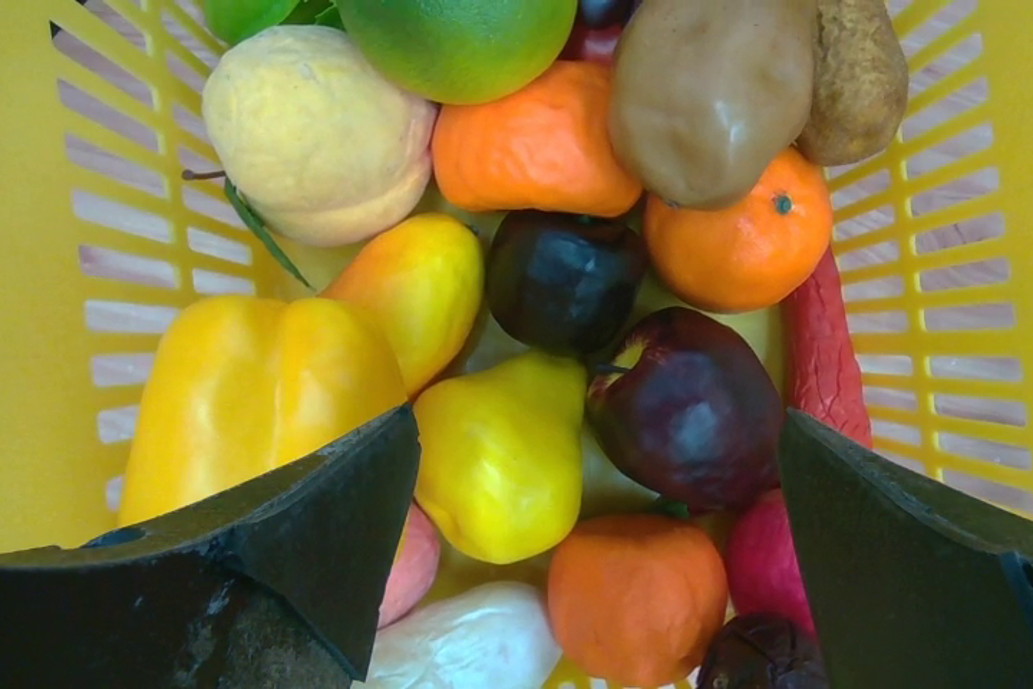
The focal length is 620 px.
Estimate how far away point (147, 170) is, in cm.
19.3
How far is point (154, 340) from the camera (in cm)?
18.5
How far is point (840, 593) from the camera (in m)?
0.111
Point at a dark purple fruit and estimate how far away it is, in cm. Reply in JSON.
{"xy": [683, 394], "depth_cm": 22.2}
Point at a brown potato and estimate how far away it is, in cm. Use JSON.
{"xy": [712, 58], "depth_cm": 17.3}
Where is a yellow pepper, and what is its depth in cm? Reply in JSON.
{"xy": [273, 373], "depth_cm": 15.5}
